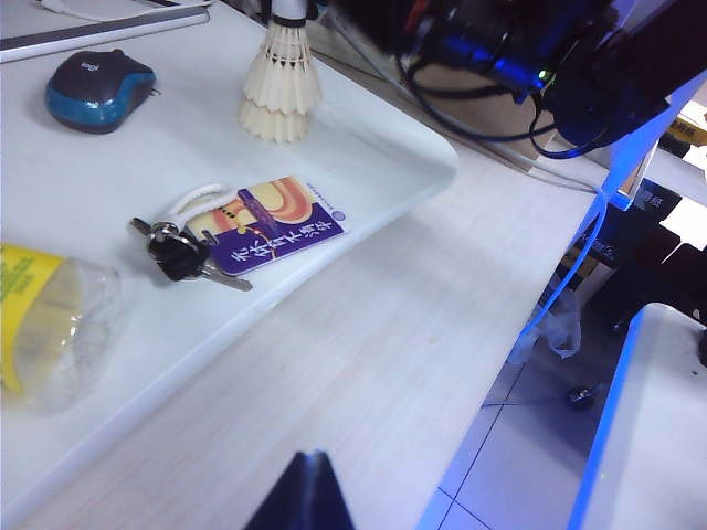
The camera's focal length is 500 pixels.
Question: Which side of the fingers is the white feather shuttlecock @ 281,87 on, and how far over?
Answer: left by 5.9 cm

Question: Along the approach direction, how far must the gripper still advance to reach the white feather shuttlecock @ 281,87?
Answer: about 35.3 cm

